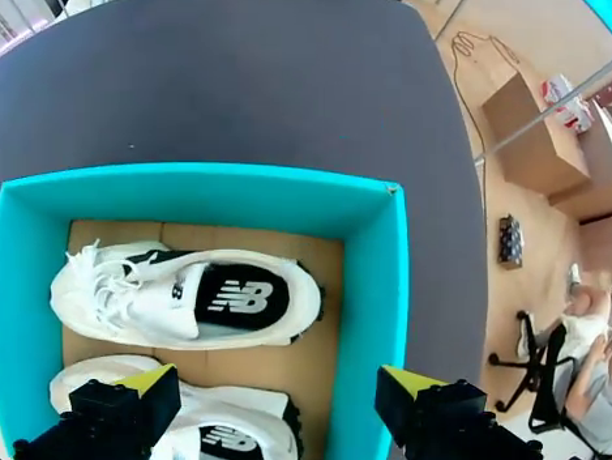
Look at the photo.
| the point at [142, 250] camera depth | 23.6cm |
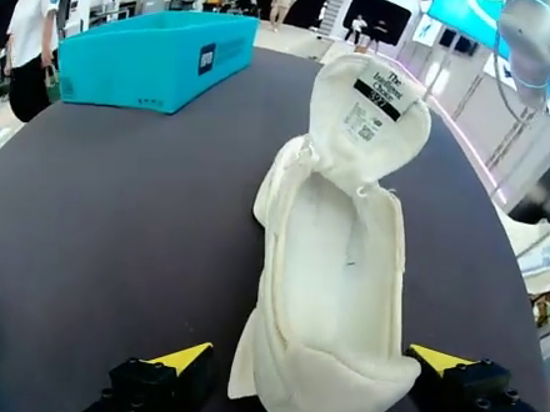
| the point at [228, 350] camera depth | 16.8cm |
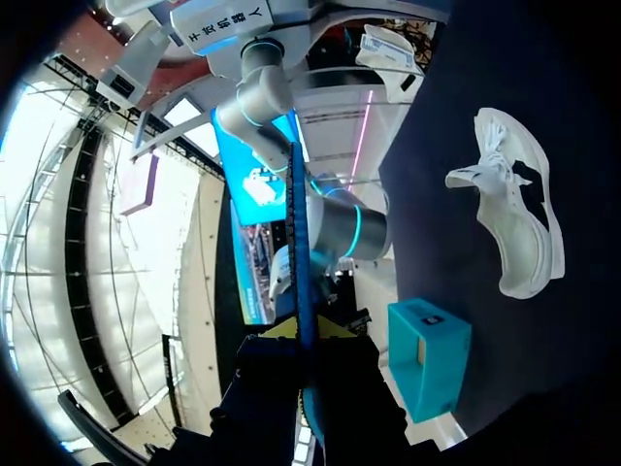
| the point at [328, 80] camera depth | 148.6cm |
